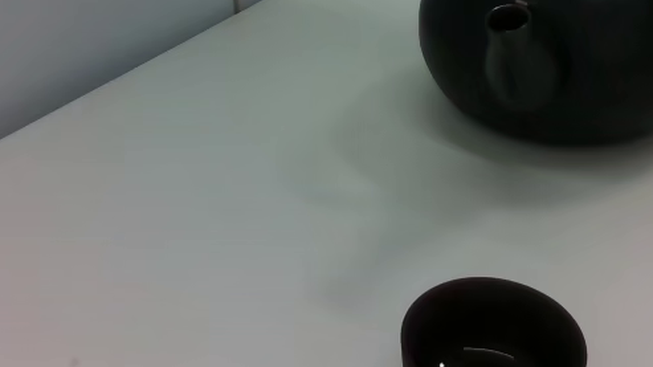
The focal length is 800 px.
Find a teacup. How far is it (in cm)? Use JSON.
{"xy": [493, 338], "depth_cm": 25.8}
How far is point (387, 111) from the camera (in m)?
0.40
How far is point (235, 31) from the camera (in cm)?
50.7
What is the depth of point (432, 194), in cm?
33.9
